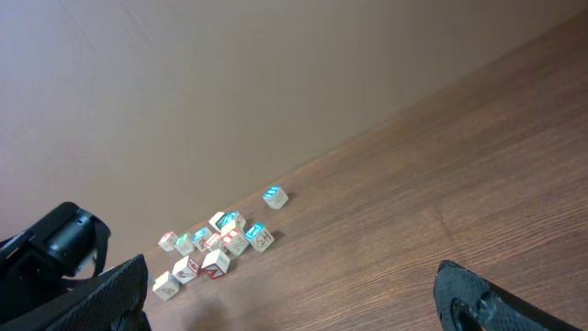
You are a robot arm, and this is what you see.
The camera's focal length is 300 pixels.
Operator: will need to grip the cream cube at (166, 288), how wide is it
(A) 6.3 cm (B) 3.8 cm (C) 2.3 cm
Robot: (B) 3.8 cm
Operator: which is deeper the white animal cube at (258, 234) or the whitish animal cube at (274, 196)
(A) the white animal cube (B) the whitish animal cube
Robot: (B) the whitish animal cube
